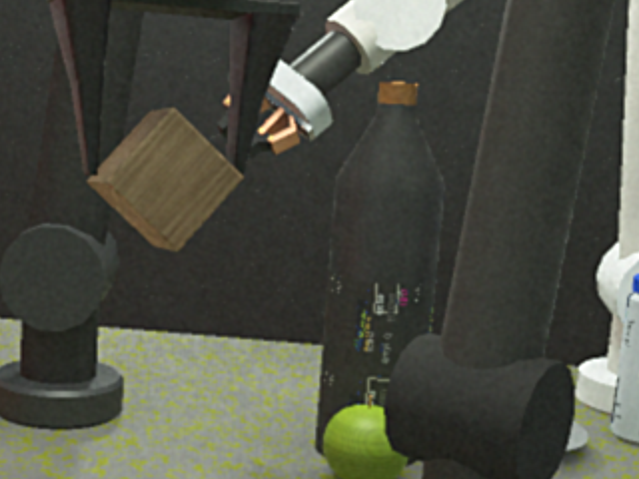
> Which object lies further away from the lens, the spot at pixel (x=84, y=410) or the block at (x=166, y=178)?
the spot at pixel (x=84, y=410)
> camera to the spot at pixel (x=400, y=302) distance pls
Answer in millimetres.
around 941mm
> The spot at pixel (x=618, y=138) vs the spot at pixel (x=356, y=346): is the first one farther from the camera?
yes
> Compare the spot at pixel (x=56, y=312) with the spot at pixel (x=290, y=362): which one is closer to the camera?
the spot at pixel (x=56, y=312)
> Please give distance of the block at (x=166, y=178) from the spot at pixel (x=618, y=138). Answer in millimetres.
around 1309mm
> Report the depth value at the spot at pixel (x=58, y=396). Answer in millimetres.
around 974mm
